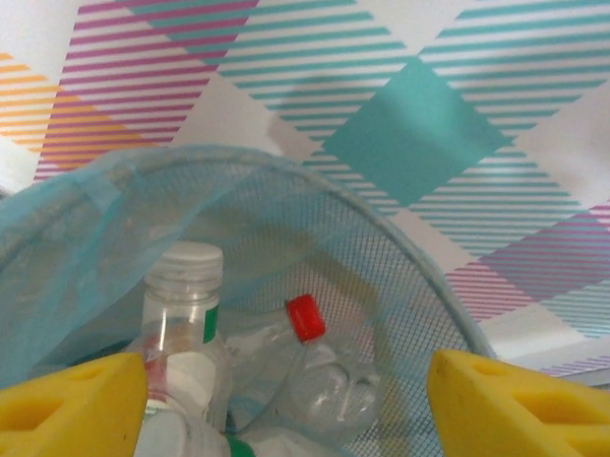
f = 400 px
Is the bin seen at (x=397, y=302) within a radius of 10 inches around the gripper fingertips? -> Yes
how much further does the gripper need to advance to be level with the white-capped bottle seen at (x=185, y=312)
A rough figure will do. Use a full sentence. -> The forward distance from the fingertips along the gripper's axis to the white-capped bottle seen at (x=185, y=312) is 10 centimeters.
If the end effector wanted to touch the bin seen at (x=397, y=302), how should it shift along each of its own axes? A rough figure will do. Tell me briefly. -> Shift 7 centimeters right, 9 centimeters down and 14 centimeters forward.
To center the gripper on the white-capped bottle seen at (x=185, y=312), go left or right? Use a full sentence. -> To grasp the white-capped bottle seen at (x=185, y=312), the jaws have to slide left.
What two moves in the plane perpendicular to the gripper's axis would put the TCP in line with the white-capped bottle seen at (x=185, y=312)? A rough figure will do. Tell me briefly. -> The gripper should go 5 centimeters left and 6 centimeters down.
